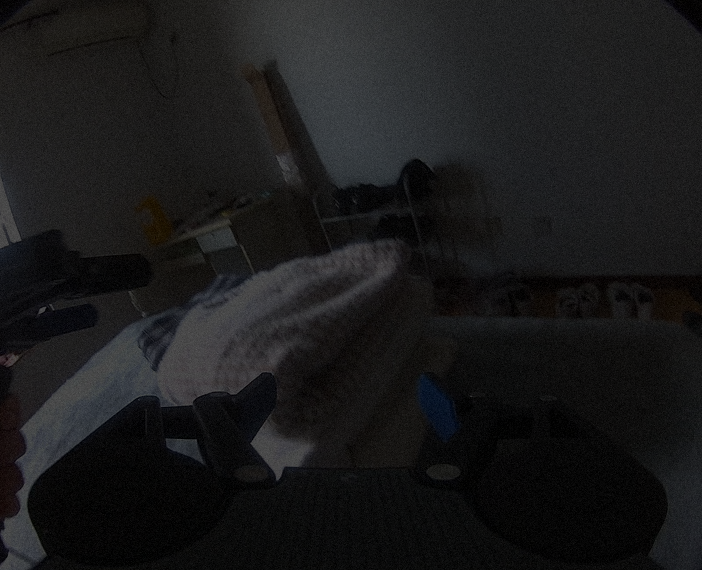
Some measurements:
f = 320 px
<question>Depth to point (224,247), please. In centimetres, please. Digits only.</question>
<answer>140</answer>
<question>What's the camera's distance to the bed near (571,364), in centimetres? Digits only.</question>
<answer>35</answer>
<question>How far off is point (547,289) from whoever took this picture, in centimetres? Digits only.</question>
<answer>125</answer>
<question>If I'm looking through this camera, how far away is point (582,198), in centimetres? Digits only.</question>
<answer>101</answer>
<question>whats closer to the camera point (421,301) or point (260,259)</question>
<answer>point (421,301)</answer>
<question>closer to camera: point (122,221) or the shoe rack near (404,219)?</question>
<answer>shoe rack near (404,219)</answer>
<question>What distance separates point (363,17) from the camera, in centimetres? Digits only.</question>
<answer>99</answer>
